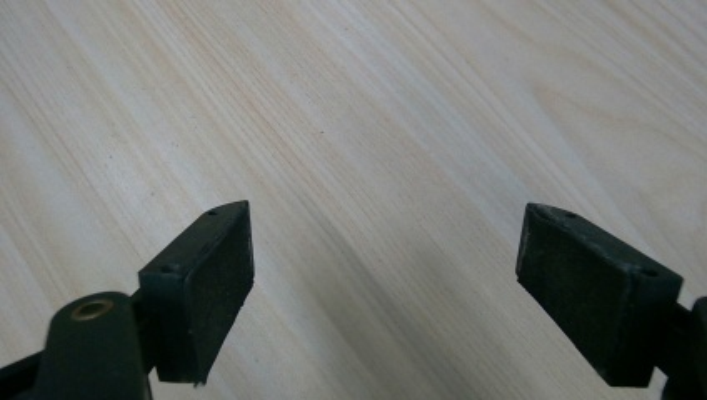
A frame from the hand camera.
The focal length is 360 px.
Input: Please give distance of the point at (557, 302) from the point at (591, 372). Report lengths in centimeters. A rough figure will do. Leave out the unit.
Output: 7
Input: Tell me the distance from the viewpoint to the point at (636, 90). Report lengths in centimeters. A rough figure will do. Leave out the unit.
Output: 14
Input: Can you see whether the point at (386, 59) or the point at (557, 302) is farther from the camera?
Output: point at (386, 59)
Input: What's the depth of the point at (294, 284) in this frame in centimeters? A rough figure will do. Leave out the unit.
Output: 13
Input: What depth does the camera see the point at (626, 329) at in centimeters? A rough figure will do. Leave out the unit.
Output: 6
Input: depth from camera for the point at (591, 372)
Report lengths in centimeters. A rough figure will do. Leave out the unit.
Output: 12
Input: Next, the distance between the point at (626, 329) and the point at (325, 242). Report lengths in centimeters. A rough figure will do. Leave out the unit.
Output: 9
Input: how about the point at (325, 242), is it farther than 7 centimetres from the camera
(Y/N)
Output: Y
